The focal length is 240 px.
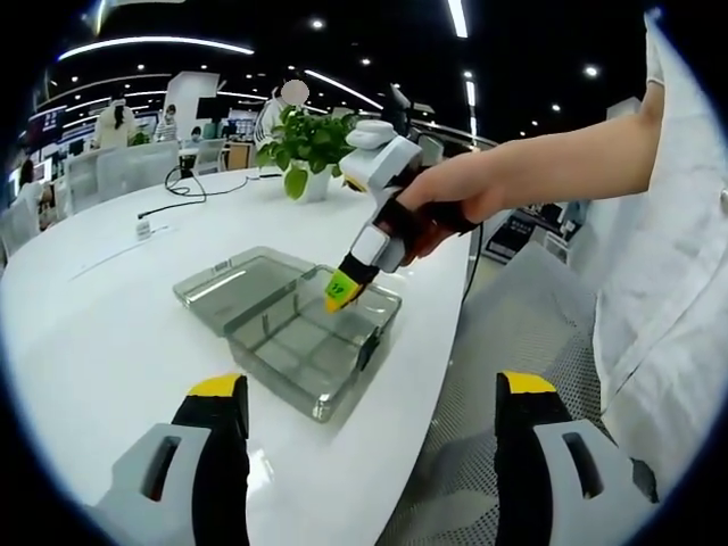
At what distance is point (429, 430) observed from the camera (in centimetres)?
19.3

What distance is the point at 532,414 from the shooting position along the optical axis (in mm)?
64

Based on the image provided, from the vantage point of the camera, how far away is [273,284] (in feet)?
0.937

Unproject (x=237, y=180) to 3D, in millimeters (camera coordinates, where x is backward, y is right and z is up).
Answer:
(-858, -564, 394)

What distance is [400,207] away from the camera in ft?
0.661

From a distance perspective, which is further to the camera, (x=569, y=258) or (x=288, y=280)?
(x=569, y=258)

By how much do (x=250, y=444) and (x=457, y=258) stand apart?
557mm

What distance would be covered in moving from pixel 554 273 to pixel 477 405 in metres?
0.180

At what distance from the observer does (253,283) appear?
0.917 feet

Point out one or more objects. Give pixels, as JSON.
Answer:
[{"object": "plastic box", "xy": [280, 370]}]

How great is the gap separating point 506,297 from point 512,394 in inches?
9.60

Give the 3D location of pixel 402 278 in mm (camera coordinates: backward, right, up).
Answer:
(-422, 58, -10)

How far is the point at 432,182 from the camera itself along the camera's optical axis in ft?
0.623

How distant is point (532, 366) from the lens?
172 mm

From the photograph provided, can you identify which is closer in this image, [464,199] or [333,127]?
[464,199]

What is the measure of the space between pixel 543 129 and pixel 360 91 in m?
4.104

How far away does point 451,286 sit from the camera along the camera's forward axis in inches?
17.15

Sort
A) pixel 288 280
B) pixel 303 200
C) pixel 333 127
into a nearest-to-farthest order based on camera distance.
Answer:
pixel 288 280 → pixel 333 127 → pixel 303 200
